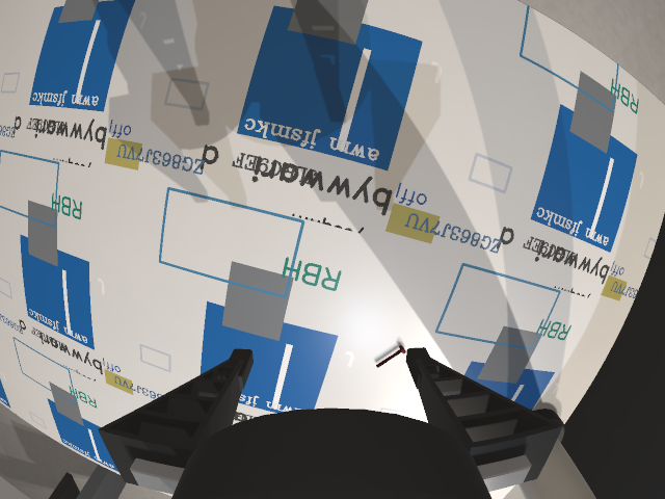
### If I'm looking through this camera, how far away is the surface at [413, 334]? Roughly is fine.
Roughly 0.25 m from the viewpoint.

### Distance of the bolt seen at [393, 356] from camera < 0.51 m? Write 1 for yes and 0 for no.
1

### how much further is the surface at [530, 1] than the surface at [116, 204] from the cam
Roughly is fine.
The gap is 0.68 m.

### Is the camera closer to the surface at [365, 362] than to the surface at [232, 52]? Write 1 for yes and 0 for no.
0

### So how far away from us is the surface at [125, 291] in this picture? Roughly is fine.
Around 0.25 m.

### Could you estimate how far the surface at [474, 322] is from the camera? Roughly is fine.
It's about 0.25 m away.

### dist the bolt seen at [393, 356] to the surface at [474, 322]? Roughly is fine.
roughly 0.07 m

